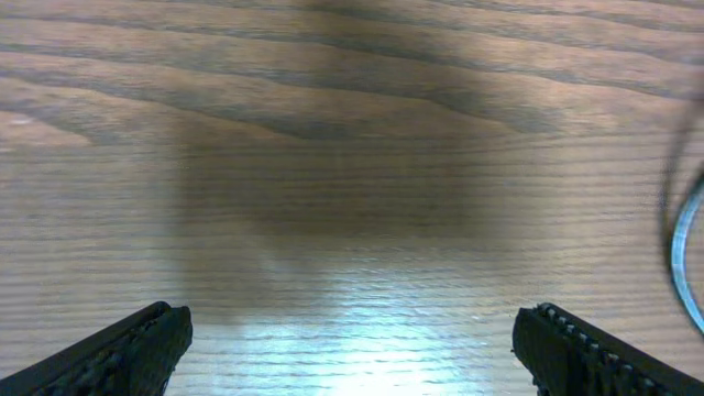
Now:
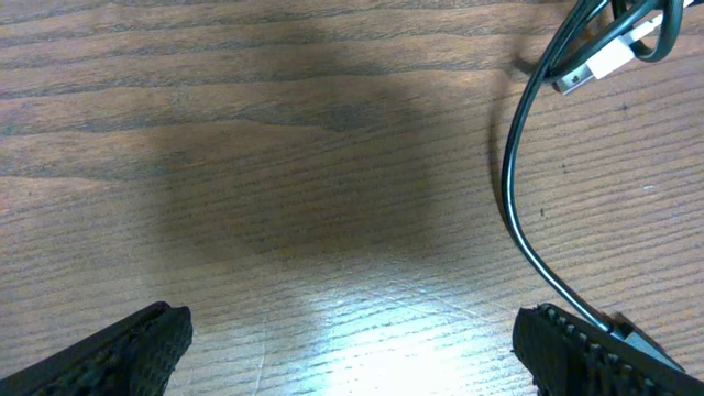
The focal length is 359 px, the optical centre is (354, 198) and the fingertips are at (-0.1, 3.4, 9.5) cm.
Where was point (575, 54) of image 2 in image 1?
out of view
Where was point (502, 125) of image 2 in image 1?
[683, 158]
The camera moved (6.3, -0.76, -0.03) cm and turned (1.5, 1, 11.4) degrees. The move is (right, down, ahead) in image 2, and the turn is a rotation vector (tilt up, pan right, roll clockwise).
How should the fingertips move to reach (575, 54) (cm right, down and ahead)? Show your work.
Same point in image 1: out of view, so can't triangulate
Estimated depth ~ 13.4 cm
Right of the camera ~ 8.4 cm
Down from the camera ~ -5.4 cm
Offset = (right, down, depth) - fingertips = (8.4, -5.4, 13.4) - (-0.1, 3.4, 9.5) = (8.5, -8.8, 3.9) cm
Is that point where the fingertips would close? no
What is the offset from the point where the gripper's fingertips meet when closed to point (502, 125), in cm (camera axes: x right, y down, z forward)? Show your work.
Same point in image 1: (683, 158)
Lens distortion: small
Corrected for the turn = (683, 158) rotated by (-1.5, -1, -11.4) degrees = (657, 106)
Shift in x = 657 - 502 = 155 px
Pixels from centre = 657 - 354 = 303 px
Depth = (focal length * move right - pixels from centre * move ahead) / shift = (359 * 6.3 - 303 * (-0.03)) / 155 = (2261.7 - (-9.09)) / 155 = 2270.79 / 155 = 14.7 cm
Right of the camera = (x - centre x) * depth / focal length = (502 - 354) * 14.7 / 359 = 6.1 cm
Down from the camera = (y - centre y) * depth / focal length = (125 - 198) * 14.7 / 359 = -3.0 cm
Offset = (right, down, depth) - fingertips = (6.1, -3.0, 14.7) - (-0.1, 3.4, 9.5) = (6.2, -6.4, 5.2) cm
Is that point where the fingertips would close? no
